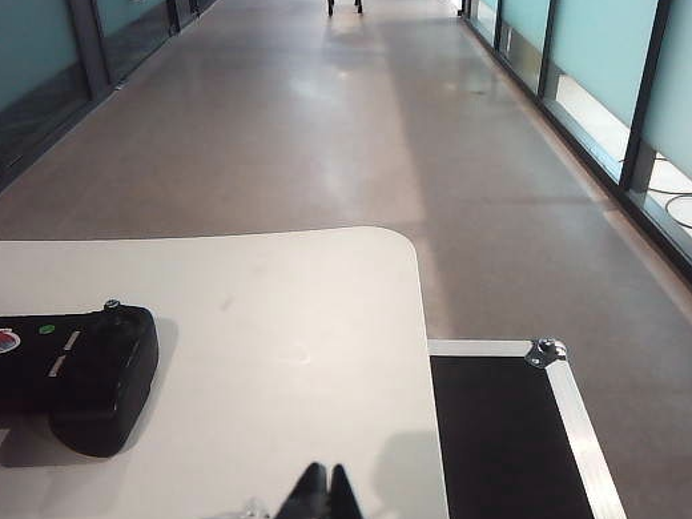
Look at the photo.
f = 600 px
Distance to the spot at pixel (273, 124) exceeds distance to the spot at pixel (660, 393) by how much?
About 1.50 m
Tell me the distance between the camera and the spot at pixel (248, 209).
About 2.12 m
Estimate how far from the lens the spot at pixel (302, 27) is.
About 4.53 m
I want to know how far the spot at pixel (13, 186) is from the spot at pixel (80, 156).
About 0.31 m
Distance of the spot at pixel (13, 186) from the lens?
About 2.30 m
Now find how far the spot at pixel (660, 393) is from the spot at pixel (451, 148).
About 1.46 m
